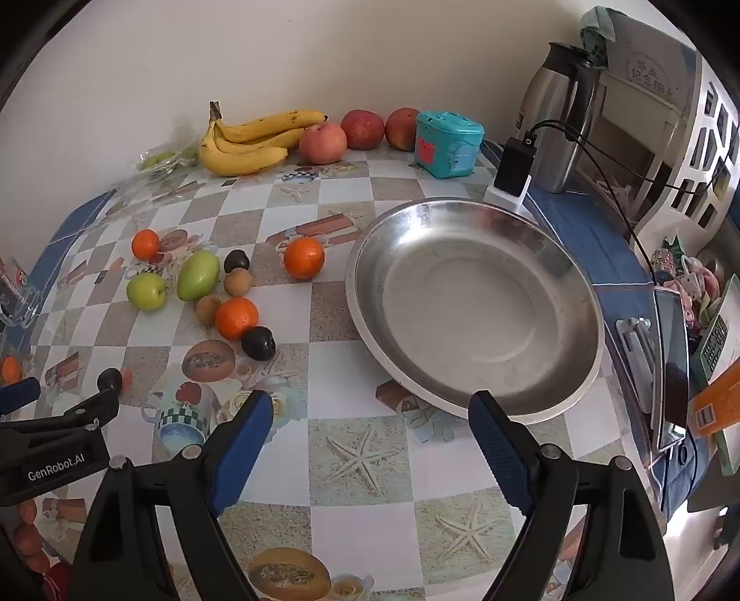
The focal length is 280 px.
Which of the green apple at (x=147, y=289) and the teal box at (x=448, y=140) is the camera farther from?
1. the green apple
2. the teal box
2
